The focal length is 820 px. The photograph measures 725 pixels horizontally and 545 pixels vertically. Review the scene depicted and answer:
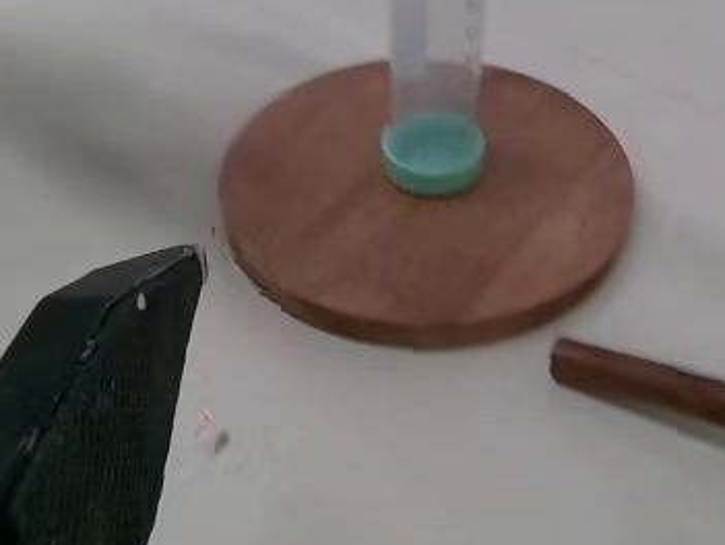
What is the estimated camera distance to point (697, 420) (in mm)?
224

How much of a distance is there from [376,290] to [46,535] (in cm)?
18.9

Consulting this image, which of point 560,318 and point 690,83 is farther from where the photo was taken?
point 690,83

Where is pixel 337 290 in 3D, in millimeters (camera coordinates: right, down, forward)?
(-7, 5, 251)

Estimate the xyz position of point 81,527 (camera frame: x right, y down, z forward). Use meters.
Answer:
(-0.023, 0.021, 0.070)

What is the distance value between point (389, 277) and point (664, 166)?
121 millimetres

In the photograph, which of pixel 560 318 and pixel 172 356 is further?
pixel 560 318

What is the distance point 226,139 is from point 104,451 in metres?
0.26

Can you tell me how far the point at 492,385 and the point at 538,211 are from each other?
0.07 metres

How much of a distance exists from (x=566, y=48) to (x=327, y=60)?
10.8 cm

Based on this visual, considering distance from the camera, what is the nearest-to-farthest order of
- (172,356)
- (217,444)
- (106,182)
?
(172,356), (217,444), (106,182)

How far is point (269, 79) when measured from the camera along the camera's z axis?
0.35 meters

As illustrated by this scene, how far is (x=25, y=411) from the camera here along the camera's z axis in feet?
0.22

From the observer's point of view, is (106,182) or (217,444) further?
(106,182)

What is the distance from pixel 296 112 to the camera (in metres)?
0.31

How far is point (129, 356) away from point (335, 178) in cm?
21.1

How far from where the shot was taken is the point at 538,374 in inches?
9.39

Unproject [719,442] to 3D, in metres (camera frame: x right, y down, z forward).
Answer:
(0.096, 0.046, 0.219)

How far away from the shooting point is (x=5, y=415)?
0.215ft

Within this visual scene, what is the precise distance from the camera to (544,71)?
1.124ft

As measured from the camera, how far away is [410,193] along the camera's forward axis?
0.914ft

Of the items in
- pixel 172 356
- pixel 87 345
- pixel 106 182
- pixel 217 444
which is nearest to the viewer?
pixel 87 345

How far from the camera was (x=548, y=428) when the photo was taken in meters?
0.23
